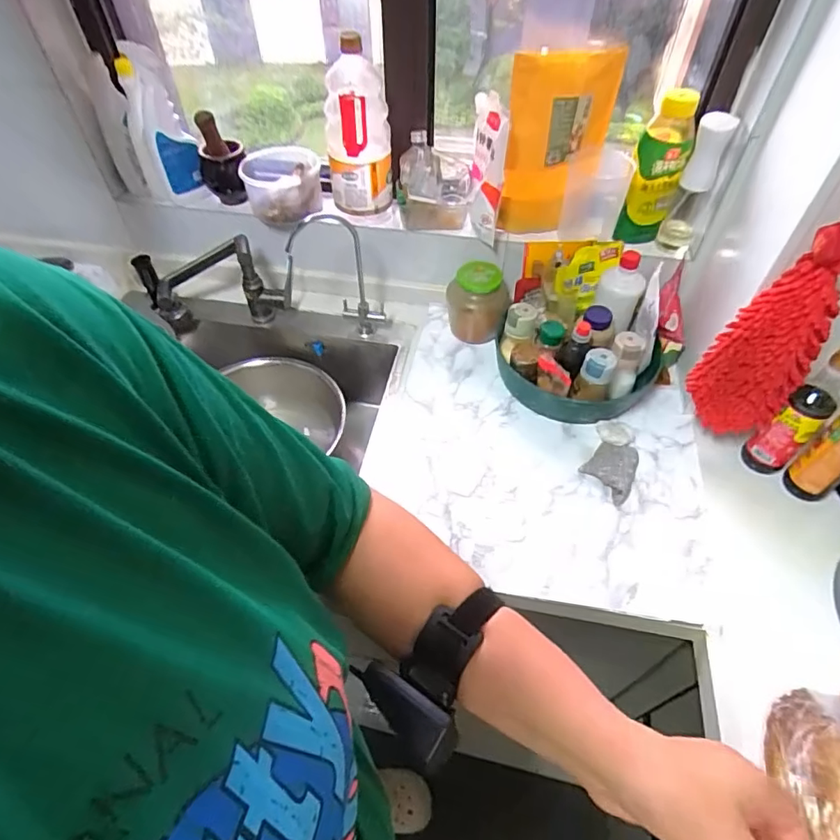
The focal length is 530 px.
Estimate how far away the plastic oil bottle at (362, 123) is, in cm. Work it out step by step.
Endpoints: (352, 30), (363, 215)
True size ≈ 31.5 cm
Size in the image = sqrt((363 - 352)^2 + (215 - 30)^2) = 185 px
Depth = focal length * true size / size in the image = 530 * 31.5 / 185 = 90.2 cm
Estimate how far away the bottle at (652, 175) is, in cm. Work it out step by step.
Endpoints: (685, 88), (630, 244)
True size ≈ 26.9 cm
Size in the image = sqrt((685 - 630)^2 + (244 - 88)^2) = 165 px
Depth = focal length * true size / size in the image = 530 * 26.9 / 165 = 86.4 cm
